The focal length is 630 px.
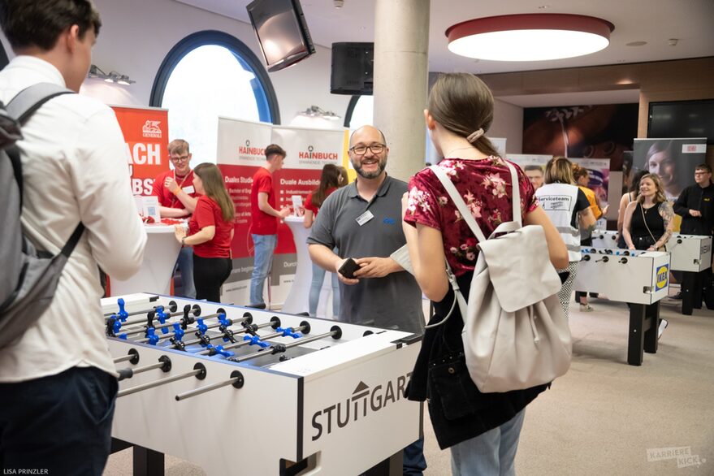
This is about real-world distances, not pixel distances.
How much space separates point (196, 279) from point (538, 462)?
2943 mm

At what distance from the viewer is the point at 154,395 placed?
190cm

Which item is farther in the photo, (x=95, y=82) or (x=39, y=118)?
(x=95, y=82)

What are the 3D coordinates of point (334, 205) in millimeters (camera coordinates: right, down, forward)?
(-106, -149, 2916)

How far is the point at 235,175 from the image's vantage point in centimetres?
652

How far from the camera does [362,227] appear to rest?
2.77 metres

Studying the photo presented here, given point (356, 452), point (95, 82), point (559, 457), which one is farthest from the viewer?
point (95, 82)

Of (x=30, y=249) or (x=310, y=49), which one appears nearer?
(x=30, y=249)

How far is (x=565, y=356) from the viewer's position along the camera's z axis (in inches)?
62.6

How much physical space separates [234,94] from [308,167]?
2.72 metres

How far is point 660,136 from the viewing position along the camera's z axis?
10.3m

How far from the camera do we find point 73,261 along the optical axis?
47.6 inches

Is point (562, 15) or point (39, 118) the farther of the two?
point (562, 15)

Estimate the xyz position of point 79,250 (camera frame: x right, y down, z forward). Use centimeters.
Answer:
(-54, 2, 122)

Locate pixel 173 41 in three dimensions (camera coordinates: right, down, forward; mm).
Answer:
(-2184, -2333, 7453)

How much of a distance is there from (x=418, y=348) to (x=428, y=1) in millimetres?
3144

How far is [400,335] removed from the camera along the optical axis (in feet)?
7.06

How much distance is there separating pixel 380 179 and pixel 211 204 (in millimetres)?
2308

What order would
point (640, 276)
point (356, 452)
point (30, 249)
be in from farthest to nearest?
point (640, 276) > point (356, 452) > point (30, 249)

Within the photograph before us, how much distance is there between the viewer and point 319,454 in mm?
1707

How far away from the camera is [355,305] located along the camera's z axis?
275 centimetres

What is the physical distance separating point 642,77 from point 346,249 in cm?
952

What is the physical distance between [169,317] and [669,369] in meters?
4.20
